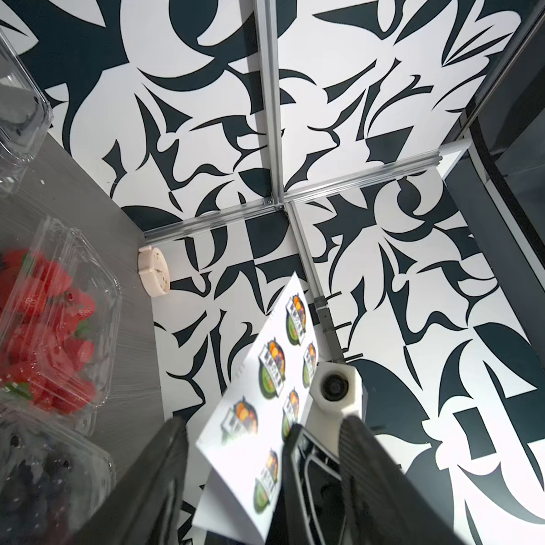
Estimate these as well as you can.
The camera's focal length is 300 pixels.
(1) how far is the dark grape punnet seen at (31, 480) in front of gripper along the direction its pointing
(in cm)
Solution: 8.7 cm or so.
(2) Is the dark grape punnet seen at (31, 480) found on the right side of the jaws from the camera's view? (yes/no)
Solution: No
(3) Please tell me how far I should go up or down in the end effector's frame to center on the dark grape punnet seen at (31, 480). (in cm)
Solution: Moving 17.8 cm down aligns it.
